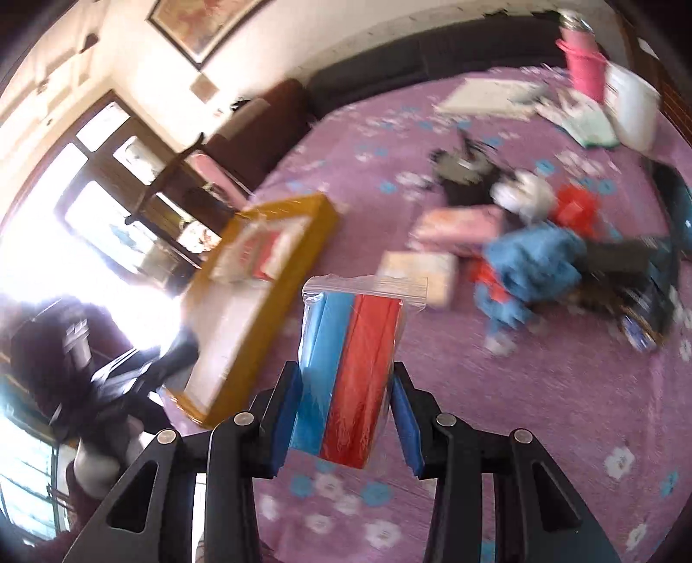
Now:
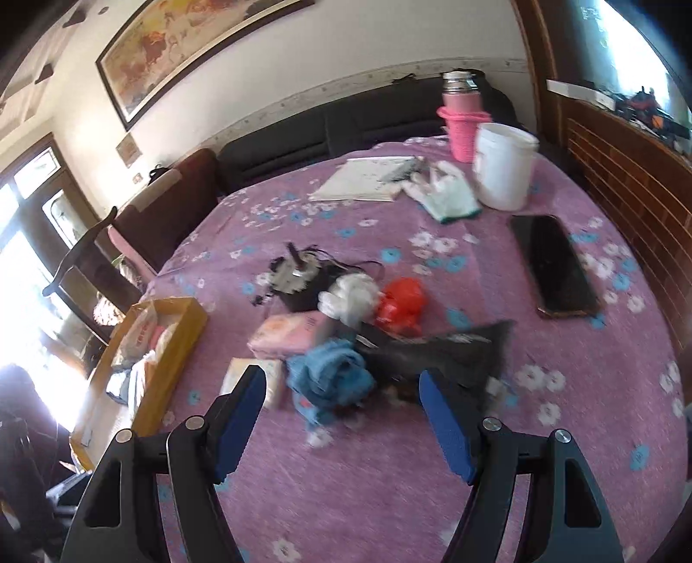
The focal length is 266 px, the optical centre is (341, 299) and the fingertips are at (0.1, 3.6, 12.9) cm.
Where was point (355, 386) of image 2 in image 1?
[561, 277]
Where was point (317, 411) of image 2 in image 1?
[519, 304]
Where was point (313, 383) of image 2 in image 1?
[534, 266]
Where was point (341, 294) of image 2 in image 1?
[523, 187]
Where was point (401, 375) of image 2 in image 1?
[603, 272]
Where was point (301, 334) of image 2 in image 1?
[481, 225]
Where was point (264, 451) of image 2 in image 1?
[431, 359]
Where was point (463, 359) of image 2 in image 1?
[657, 264]
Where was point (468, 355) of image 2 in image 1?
[659, 261]
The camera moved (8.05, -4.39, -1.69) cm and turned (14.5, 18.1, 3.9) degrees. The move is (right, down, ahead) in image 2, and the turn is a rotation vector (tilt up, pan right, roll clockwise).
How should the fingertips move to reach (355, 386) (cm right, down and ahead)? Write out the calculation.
In image 1: (561, 277)
Lens distortion: too large to triangulate
Depth by eye: about 17.0 cm
Right of the camera: about 0.9 cm
Down from the camera: about 5.8 cm
From the fingertips = (right, down, depth) - fingertips = (0.9, 5.8, 17.0) - (0.1, 3.6, 12.9) = (0.8, 2.2, 4.1) cm
Is that point where the fingertips would close? no
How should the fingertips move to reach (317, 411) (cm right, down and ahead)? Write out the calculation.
In image 1: (519, 304)
Lens distortion: too large to triangulate
Depth by eye: about 18.4 cm
Right of the camera: about -1.8 cm
Down from the camera: about 8.2 cm
From the fingertips = (right, down, depth) - fingertips = (-1.8, 8.2, 18.4) - (0.1, 3.6, 12.9) = (-1.9, 4.6, 5.5) cm
Is that point where the fingertips would close? no
